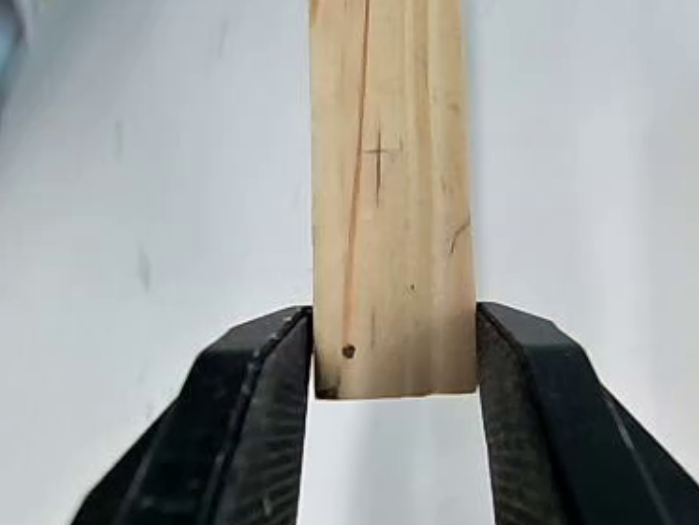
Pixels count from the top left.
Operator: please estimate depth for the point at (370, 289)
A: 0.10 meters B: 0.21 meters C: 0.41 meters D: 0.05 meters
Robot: A
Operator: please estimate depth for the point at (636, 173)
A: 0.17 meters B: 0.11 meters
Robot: A
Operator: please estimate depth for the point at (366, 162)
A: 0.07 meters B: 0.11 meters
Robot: B
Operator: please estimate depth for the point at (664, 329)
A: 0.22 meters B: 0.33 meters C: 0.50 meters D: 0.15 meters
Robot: D
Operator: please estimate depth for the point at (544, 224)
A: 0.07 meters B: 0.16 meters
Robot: B
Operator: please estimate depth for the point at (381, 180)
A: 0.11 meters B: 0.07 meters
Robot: A
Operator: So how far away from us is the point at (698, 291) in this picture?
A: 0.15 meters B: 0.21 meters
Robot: A
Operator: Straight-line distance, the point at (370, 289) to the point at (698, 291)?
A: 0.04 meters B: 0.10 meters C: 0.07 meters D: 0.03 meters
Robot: B
